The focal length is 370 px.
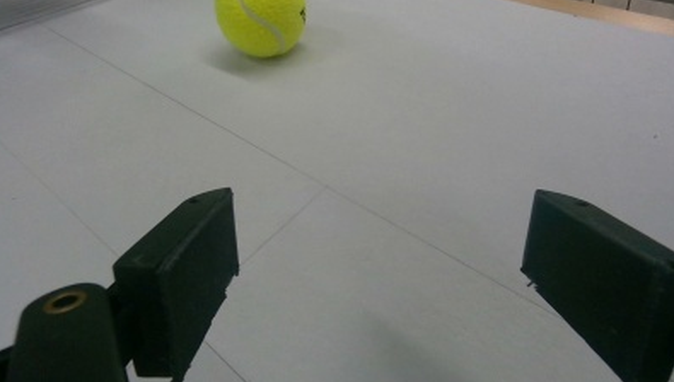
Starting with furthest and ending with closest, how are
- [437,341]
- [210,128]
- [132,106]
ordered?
[132,106]
[210,128]
[437,341]

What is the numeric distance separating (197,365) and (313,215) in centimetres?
8.2

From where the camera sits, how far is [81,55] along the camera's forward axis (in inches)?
12.16

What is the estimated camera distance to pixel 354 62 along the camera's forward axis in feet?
0.94

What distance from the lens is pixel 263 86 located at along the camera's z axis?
26.8cm

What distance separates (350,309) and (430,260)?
0.142 ft

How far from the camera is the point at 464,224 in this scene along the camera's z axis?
0.592 feet

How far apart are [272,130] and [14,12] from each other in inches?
13.04

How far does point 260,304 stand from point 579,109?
0.759 ft

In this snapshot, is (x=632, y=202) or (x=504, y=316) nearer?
(x=504, y=316)

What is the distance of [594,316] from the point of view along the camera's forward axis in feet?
0.24

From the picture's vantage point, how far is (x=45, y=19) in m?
0.36

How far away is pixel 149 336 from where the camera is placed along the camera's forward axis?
0.07 m

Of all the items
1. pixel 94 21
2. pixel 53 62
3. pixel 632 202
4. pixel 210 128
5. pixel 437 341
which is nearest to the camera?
pixel 437 341

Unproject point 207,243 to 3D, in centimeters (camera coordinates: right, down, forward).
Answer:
(-2.7, 1.1, 7.8)

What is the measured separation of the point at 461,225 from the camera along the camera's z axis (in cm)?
17.9

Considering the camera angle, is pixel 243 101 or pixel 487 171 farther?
pixel 243 101

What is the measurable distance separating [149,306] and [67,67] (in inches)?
12.42

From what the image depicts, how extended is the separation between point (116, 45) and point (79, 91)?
0.231 ft

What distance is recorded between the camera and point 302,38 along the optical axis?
1.037ft

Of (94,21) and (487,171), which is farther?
(94,21)

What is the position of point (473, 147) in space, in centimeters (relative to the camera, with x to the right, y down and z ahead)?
(8.1, -2.6, 21.7)

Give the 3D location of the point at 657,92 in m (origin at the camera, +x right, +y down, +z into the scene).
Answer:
(0.221, -0.068, 0.249)
